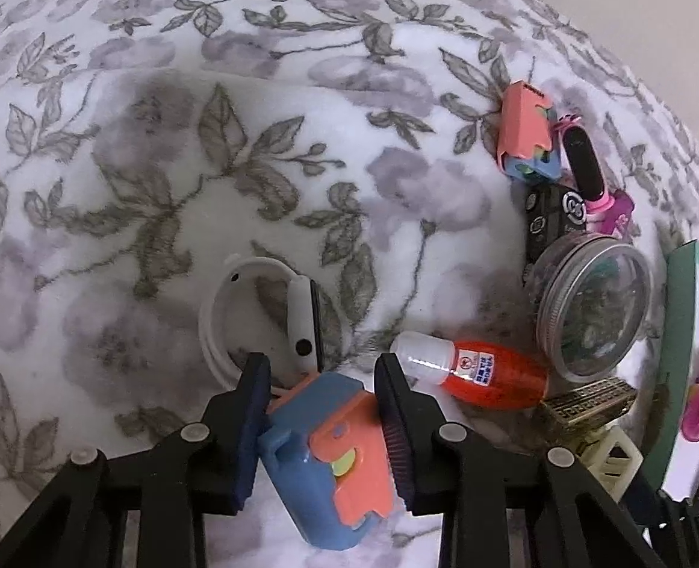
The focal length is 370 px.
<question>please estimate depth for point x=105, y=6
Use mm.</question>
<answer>188 mm.</answer>
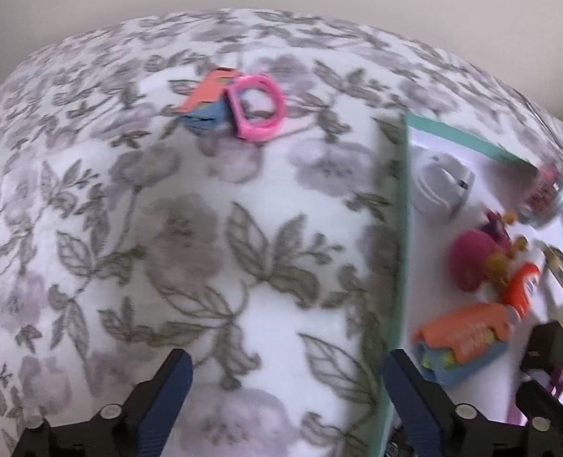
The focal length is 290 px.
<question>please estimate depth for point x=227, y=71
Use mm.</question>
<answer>245 mm.</answer>
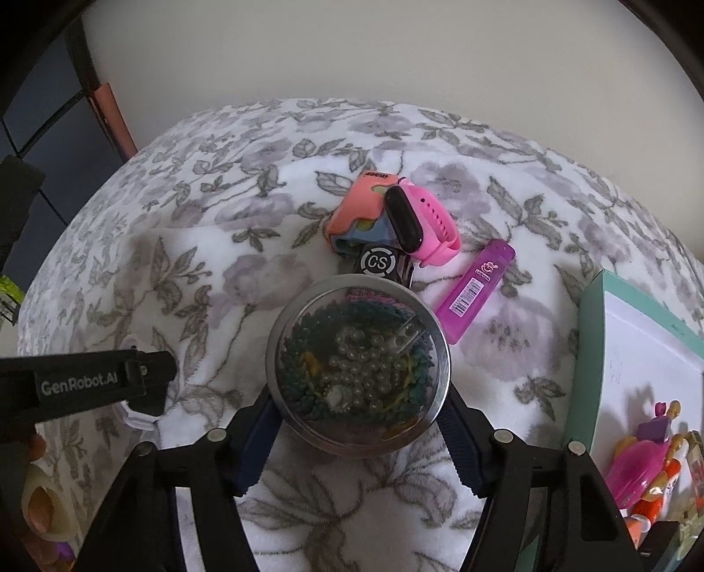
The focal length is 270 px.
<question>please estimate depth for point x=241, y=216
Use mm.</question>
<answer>205 mm.</answer>
